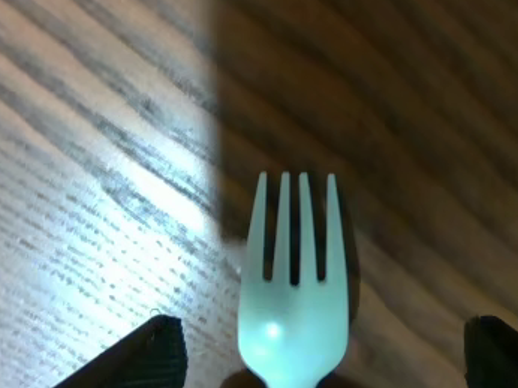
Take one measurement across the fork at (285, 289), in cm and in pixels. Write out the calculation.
True size ≈ 2.4 cm
Edges: (241, 289), (346, 289)
Size in pixels = 346 - 241 = 105 px
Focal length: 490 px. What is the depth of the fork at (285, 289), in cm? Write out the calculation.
Depth = focal length * true size / size in pixels = 490 * 2.4 / 105 = 11.2 cm
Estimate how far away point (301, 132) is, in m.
0.109
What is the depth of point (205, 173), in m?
0.111
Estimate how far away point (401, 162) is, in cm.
11.2
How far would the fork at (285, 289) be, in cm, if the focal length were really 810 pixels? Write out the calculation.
Depth = focal length * true size / size in pixels = 810 * 2.4 / 105 = 18.5 cm
